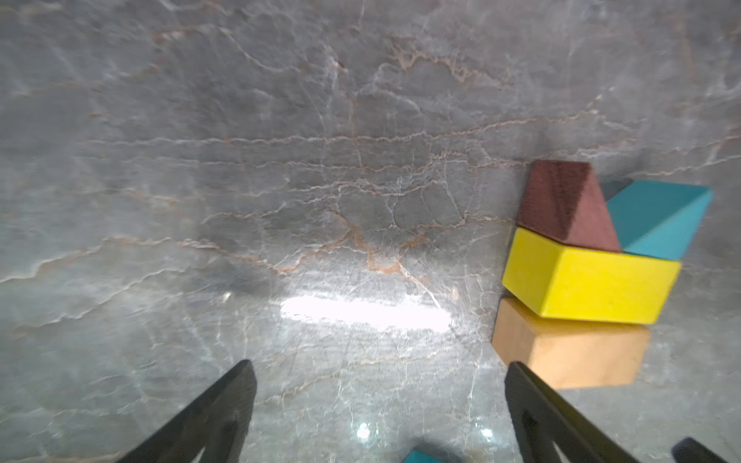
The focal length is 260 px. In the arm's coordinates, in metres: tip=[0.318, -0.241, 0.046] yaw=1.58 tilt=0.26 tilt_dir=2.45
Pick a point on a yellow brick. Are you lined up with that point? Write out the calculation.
Yellow brick: at (575, 283)
Going straight down, the gripper lands at: (365, 319)
Gap right in the picture ≈ 0.080 m
Gap up in the picture ≈ 0.027 m
Picture right, in the arm's axes = (cos(yaw), sin(yaw)) = (cos(1.58), sin(1.58)) = (-0.009, 1.000)
Picture up, in the arm's axes = (-sin(yaw), cos(yaw)) = (-1.000, -0.009)
Move = gap right × picture right + gap up × picture up = 0.080 × (-0.009, 1.000) + 0.027 × (-1.000, -0.009) = (-0.028, 0.080) m
Goal = tip + move = (0.318, -0.241) + (-0.028, 0.080) = (0.290, -0.161) m
Distance to move = √((-0.028)² + 0.080²) = 0.085 m
Lined up (within 0.02 m)? 0.085 ≥ 0.02, so no
